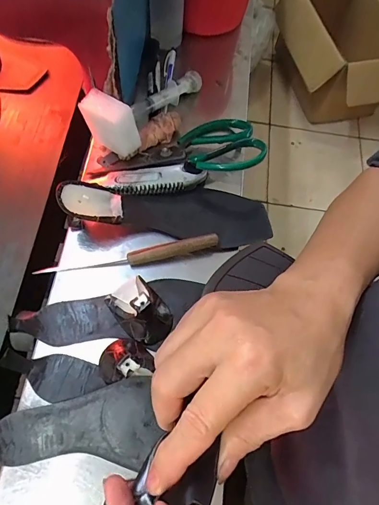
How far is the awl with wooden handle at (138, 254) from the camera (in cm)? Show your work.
Opposite edges: (34, 274), (217, 235)
Physical span ≈ 20.4 cm
Apparent span = √((217 − 34)² + (274 − 235)²) = 187 px
Focal length ≈ 360 px
Depth = focal length × physical span ÷ apparent span = 360 × 20.4 ÷ 187 = 39.3 cm
